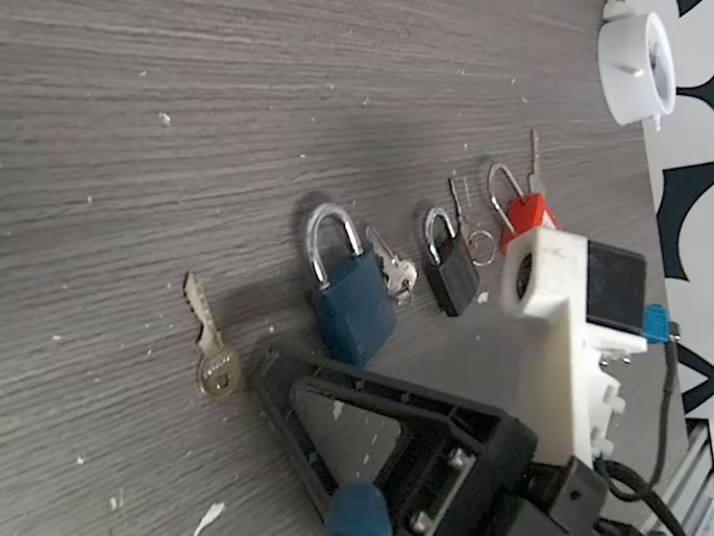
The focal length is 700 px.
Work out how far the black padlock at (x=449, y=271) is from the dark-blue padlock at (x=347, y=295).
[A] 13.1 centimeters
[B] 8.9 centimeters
B
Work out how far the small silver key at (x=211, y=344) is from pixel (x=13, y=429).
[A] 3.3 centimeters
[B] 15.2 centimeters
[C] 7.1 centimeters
C
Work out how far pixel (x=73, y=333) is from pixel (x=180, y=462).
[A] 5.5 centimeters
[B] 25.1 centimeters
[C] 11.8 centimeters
A
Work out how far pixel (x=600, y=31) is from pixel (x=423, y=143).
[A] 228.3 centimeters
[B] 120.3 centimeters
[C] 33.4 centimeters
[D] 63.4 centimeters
C
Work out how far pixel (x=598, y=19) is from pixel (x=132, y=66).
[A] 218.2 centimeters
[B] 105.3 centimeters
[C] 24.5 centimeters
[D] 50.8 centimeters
D
